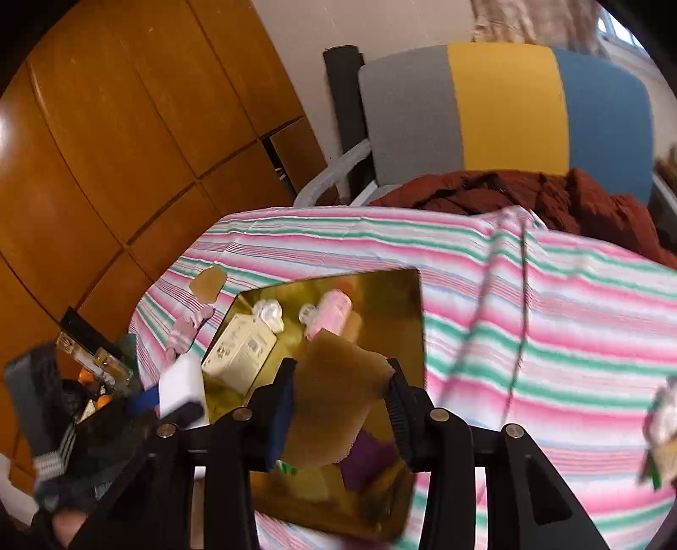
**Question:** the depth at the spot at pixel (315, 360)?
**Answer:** 10.8 centimeters

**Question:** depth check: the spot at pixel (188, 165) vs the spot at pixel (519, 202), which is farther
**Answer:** The spot at pixel (188, 165)

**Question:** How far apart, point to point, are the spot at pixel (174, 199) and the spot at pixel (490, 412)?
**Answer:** 109.4 centimeters

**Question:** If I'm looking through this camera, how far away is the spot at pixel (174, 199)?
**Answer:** 81.1 centimeters

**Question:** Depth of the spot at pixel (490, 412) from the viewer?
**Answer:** 19.6 centimeters

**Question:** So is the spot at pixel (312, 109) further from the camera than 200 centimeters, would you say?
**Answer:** Nope

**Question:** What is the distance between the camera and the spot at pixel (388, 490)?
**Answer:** 18.7 centimeters

